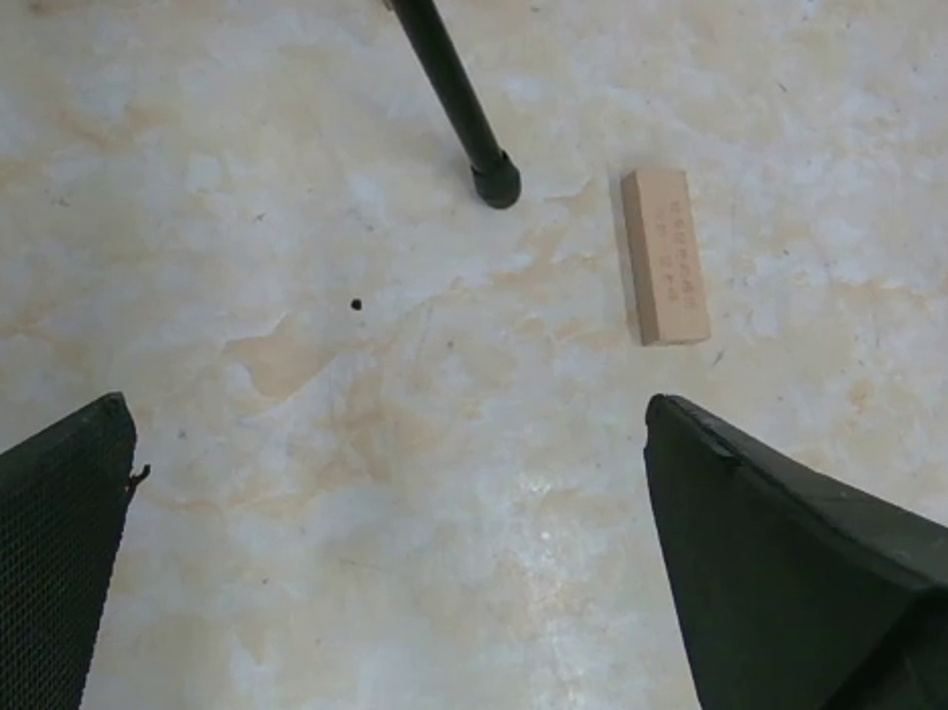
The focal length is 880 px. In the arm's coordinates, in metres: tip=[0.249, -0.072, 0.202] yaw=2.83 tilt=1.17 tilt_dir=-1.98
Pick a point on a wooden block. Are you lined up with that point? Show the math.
Wooden block: pixel (652, 191)
Going straight down, the gripper lands at: (276, 496)
Gap right in the image ≈ 0.155 m
Gap up in the image ≈ 0.132 m
Image right, in the arm's axes = (cos(yaw), sin(yaw)) = (cos(2.83), sin(2.83)) = (-0.952, 0.307)
Image up, in the arm's axes = (-sin(yaw), cos(yaw)) = (-0.307, -0.952)
Move = gap right · image right + gap up · image up = 0.155 · (-0.952, 0.307) + 0.132 · (-0.307, -0.952) = (-0.188, -0.078) m
New position = tip + move = (0.249, -0.072) + (-0.188, -0.078) = (0.061, -0.150) m
Distance to move = √((-0.188)² + (-0.078)²) = 0.204 m
Lined up (within 0.02 m)? 0.204 ≥ 0.02, so no
